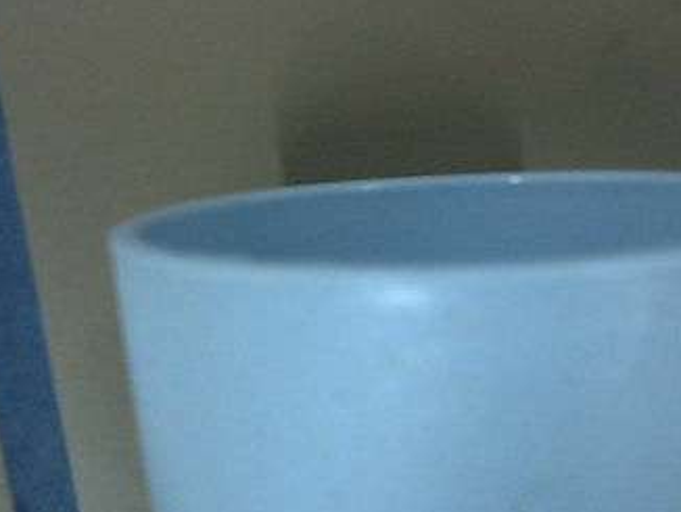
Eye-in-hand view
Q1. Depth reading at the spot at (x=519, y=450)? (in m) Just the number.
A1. 0.089

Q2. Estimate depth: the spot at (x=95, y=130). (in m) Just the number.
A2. 0.156

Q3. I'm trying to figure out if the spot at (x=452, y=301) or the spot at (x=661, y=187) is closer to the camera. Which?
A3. spot at (x=452, y=301)

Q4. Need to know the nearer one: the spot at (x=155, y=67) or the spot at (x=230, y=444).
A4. spot at (x=230, y=444)

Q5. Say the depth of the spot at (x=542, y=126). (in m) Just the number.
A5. 0.156

